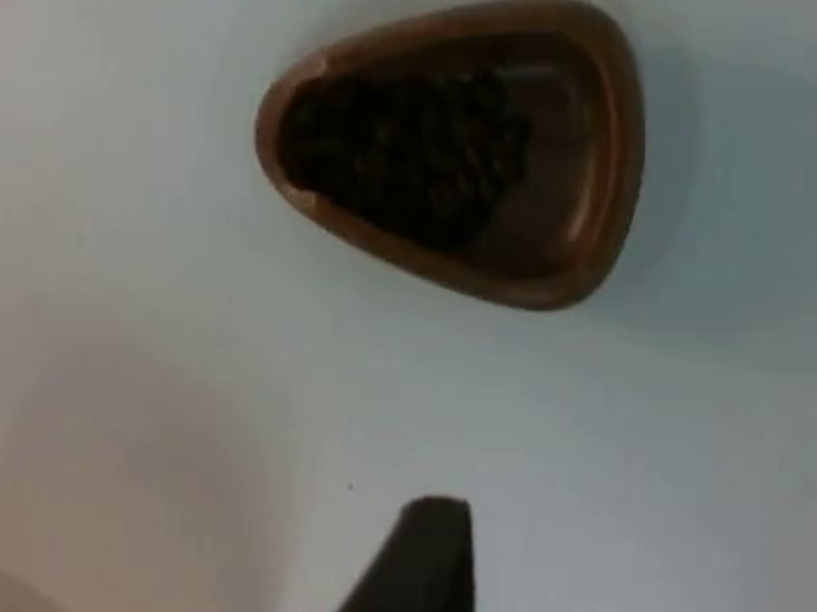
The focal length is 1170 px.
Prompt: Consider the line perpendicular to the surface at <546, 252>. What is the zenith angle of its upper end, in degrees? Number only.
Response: 33

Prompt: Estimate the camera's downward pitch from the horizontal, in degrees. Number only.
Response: 82

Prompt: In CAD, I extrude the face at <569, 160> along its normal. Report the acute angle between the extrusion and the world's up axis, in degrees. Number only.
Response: 27

